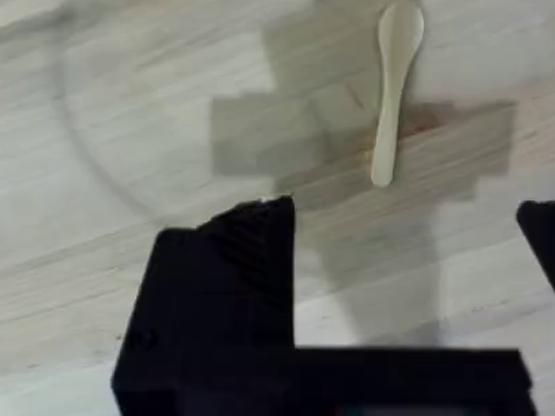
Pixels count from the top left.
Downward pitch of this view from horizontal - 68°
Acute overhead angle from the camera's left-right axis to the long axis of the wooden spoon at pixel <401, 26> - 90°
